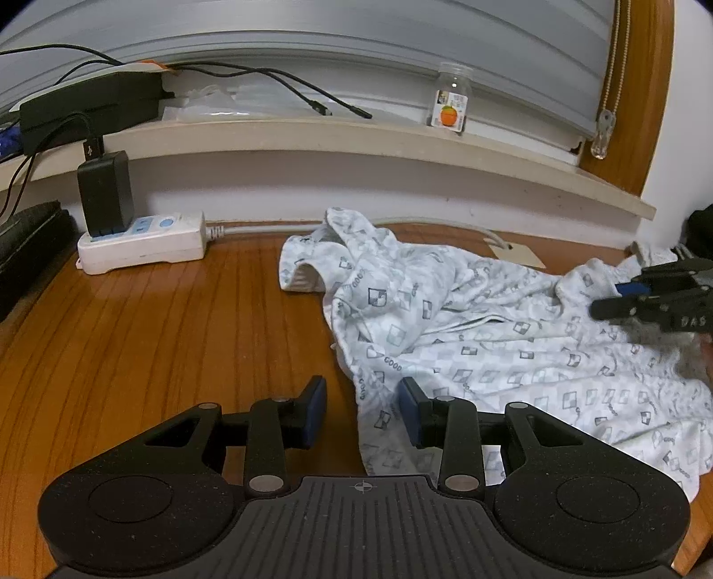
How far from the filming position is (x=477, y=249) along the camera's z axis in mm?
355

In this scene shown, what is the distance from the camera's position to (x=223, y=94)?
28.5 cm

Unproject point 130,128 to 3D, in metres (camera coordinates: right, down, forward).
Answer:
(-0.215, -0.162, 0.220)

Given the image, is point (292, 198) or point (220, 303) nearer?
point (220, 303)

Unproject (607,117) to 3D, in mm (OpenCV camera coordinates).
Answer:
(411, -314, 380)

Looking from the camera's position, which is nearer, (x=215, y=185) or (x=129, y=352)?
(x=129, y=352)

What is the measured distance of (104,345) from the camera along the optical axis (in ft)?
0.55

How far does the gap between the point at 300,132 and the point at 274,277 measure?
126 mm

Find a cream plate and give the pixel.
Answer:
[519, 256]

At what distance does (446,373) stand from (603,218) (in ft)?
1.63

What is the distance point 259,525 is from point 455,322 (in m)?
0.17

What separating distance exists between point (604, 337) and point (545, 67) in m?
0.40

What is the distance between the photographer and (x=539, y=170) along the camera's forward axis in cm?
32.6

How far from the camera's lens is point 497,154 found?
0.30 meters

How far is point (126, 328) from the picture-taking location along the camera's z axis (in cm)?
18.2

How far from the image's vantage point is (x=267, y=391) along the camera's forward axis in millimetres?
168

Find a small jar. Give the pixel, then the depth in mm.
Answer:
(452, 105), 318 mm

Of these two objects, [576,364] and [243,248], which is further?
[243,248]

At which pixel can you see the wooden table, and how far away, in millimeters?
(156,339), 181 millimeters

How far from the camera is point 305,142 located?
0.852ft

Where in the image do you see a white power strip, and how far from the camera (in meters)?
[143, 243], 0.228 meters
